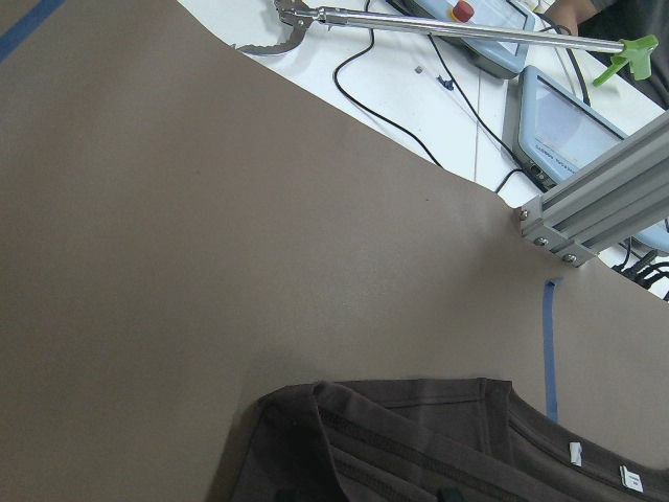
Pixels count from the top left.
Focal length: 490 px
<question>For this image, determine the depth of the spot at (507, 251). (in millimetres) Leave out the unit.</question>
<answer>386</answer>
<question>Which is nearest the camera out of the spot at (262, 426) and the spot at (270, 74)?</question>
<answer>spot at (262, 426)</answer>
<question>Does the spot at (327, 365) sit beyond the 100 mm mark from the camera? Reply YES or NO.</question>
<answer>YES.</answer>
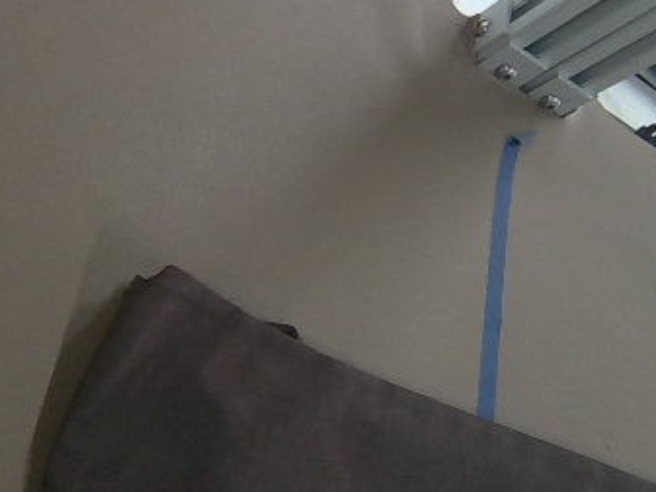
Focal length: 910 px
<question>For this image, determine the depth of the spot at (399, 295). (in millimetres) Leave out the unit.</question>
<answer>396</answer>
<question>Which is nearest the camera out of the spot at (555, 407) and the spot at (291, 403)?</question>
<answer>spot at (291, 403)</answer>
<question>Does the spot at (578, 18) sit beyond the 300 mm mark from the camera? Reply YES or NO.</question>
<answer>YES.</answer>
